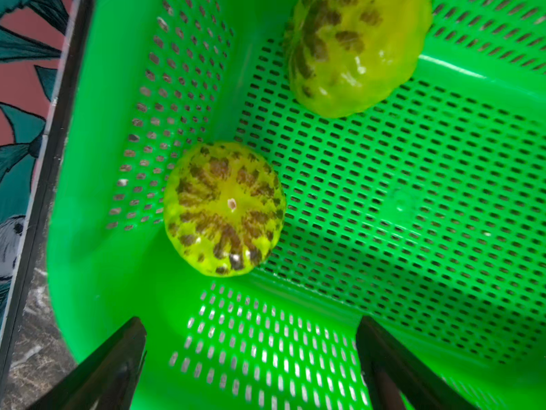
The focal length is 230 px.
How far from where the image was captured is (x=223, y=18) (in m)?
0.134

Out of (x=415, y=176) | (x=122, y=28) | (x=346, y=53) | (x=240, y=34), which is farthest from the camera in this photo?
(x=415, y=176)

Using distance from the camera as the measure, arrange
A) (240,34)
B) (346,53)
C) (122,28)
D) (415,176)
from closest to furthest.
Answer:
(122,28) < (346,53) < (240,34) < (415,176)

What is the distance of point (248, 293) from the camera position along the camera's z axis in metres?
0.182

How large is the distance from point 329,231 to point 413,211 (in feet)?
0.209

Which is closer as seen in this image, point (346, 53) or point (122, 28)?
point (122, 28)

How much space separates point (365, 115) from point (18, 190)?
33.5 centimetres

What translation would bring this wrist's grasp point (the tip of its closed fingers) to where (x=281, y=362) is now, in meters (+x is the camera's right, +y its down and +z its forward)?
(0.014, 0.044, 0.051)

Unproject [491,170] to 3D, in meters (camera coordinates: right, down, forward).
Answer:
(0.158, -0.024, 0.185)

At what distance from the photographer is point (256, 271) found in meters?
0.193

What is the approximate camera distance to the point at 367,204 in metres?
0.187

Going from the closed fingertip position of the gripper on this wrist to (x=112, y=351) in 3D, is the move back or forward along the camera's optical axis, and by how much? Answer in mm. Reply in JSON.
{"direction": "back", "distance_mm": 24}

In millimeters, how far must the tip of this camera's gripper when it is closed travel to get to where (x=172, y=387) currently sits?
58

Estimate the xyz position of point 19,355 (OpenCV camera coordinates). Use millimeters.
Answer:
(-263, 146, 214)

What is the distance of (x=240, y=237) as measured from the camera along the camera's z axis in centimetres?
12.0

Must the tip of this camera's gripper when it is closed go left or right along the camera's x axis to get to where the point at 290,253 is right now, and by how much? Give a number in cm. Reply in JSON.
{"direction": "right", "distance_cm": 2.4}

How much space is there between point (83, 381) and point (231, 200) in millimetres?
83

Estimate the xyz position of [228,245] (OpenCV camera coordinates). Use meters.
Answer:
(-0.024, 0.020, 0.119)

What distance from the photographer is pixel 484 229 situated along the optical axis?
0.624 ft

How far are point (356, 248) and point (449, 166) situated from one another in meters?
0.088

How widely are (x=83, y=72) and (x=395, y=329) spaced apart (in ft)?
0.844

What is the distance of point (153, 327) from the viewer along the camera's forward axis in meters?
0.123

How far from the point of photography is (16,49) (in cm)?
17.0

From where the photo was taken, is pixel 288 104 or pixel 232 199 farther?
pixel 288 104

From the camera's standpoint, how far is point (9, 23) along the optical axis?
0.524 ft

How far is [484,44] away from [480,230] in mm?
118

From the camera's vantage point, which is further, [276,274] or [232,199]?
[276,274]
